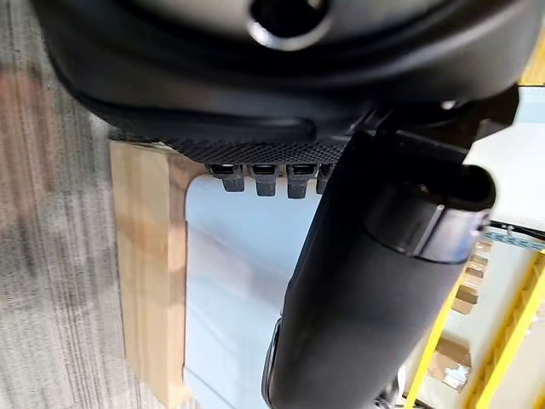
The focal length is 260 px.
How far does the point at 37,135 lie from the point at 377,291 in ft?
1.86

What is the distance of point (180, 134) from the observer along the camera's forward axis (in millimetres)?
60

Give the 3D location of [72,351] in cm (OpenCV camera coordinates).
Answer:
(-44.4, 28.0, 53.4)

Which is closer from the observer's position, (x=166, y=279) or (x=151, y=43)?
(x=151, y=43)

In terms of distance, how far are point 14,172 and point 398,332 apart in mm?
575

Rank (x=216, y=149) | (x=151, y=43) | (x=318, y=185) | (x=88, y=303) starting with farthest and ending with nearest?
(x=88, y=303), (x=318, y=185), (x=216, y=149), (x=151, y=43)

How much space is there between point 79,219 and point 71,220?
0.01 m

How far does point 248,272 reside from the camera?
1.209 feet

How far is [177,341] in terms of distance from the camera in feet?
1.69

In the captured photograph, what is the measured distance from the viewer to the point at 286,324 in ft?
0.28

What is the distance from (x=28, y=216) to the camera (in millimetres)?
429

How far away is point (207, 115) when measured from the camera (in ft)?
0.18

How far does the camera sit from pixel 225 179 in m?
0.15

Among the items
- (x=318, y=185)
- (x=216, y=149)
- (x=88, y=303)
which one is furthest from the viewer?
(x=88, y=303)

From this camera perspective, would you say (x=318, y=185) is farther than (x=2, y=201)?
No

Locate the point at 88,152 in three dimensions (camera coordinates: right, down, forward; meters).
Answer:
(-0.360, -0.116, 0.470)

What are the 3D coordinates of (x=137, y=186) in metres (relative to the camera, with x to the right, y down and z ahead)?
(-0.272, -0.055, 0.472)

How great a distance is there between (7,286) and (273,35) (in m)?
0.62

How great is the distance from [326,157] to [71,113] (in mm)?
536

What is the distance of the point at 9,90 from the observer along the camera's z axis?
370 mm

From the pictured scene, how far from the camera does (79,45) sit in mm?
43

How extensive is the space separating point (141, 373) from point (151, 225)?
0.38 meters

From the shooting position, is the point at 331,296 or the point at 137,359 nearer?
the point at 331,296
